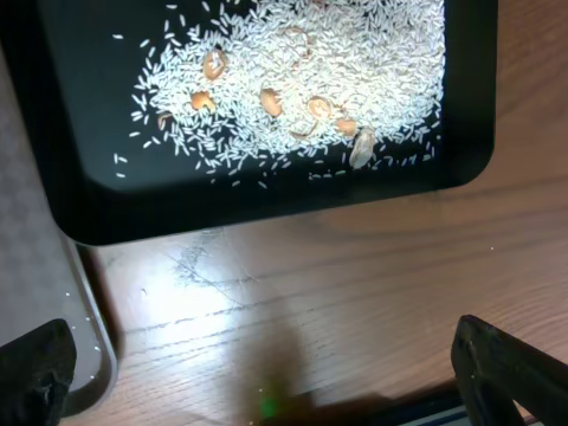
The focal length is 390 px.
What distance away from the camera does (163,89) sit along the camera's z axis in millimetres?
241

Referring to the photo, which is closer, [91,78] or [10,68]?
[10,68]

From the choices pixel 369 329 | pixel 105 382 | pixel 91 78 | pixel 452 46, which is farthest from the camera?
pixel 369 329

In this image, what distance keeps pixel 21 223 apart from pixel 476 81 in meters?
0.313

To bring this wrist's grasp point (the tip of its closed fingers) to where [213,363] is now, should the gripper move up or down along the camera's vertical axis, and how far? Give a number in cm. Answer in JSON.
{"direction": "down", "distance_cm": 8.8}

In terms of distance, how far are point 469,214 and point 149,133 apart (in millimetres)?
246

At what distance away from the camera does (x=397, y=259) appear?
0.309m

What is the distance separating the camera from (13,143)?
23.4 cm

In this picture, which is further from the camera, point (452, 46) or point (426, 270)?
point (426, 270)

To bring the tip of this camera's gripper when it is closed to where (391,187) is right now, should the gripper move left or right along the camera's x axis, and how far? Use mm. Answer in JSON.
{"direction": "right", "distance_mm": 81}

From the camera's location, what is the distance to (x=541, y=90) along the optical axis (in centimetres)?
29.1

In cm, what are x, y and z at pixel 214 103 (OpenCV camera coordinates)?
(-4.6, -7.2, 24.9)

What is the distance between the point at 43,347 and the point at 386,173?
245mm

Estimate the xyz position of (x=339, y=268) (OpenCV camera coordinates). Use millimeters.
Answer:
(42, 43, 302)

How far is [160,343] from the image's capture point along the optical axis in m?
0.294

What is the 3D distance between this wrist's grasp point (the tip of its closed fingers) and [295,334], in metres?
0.227

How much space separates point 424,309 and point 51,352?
0.300m

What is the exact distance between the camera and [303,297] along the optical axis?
0.997 feet

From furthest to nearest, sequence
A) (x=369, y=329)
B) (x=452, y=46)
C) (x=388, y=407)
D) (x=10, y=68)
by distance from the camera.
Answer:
(x=388, y=407) → (x=369, y=329) → (x=452, y=46) → (x=10, y=68)

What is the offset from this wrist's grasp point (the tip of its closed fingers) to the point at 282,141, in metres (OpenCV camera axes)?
(0.006, -0.083, 0.168)

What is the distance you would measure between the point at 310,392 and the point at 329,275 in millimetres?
109

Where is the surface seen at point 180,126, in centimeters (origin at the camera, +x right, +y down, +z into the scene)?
(-6.9, -5.7, 24.9)

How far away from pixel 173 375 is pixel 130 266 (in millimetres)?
100

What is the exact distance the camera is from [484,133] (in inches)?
9.99

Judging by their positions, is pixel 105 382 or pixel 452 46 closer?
pixel 452 46

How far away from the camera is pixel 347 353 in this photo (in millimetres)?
325

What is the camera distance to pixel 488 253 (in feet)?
1.054
